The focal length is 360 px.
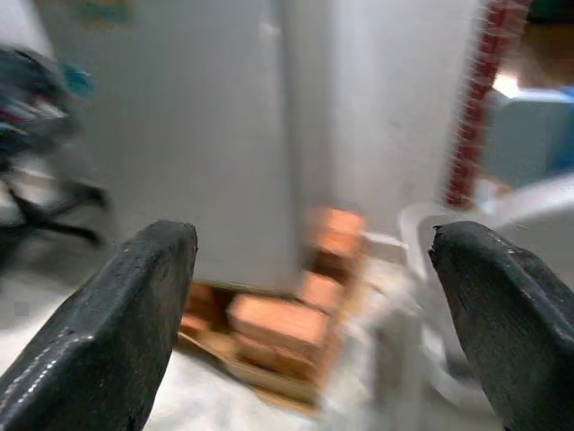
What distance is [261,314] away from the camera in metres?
0.83

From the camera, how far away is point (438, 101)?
0.87 metres

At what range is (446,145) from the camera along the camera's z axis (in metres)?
0.92

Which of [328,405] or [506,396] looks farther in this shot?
[328,405]

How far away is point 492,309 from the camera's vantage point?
0.07 metres

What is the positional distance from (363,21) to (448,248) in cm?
89.7

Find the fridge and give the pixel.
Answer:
(169,134)

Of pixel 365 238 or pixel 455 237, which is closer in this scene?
pixel 455 237

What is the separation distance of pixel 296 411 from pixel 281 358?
0.13 meters

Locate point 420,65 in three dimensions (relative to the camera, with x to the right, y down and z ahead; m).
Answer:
(0.322, -0.356, 0.851)

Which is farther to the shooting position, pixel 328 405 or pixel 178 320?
pixel 328 405

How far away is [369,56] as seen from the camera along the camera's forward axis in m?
0.88

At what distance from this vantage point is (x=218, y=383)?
89.1 centimetres

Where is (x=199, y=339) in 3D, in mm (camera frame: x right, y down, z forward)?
(-234, 341, 965)

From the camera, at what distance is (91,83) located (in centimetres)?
64.1

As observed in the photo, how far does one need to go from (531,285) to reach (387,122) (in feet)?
3.08

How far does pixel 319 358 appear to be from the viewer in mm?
817

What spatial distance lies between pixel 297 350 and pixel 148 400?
2.525 feet
